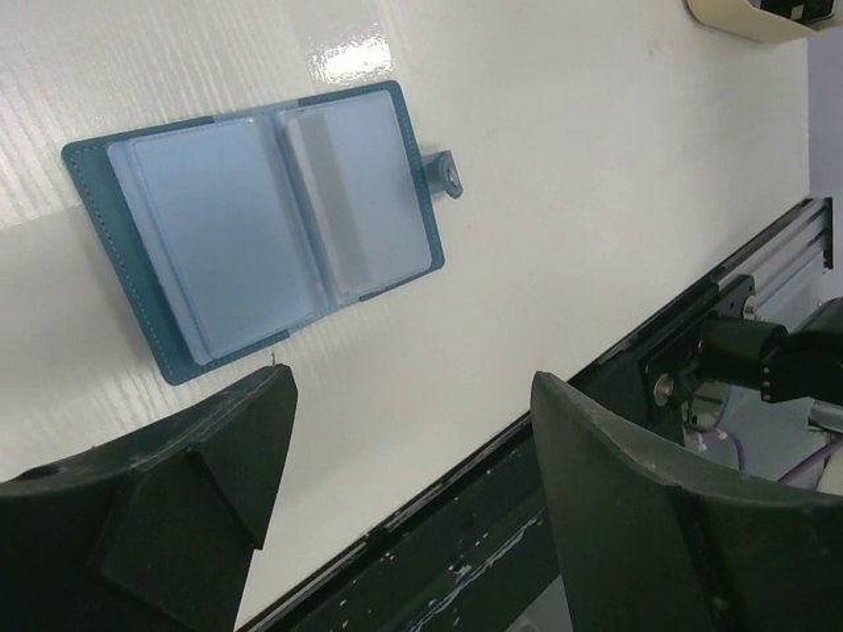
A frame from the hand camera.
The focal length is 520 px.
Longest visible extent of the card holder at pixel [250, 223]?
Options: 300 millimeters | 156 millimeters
156 millimeters
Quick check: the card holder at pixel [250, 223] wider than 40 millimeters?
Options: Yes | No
Yes
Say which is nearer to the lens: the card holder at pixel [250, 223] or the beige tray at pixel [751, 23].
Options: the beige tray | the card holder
the card holder
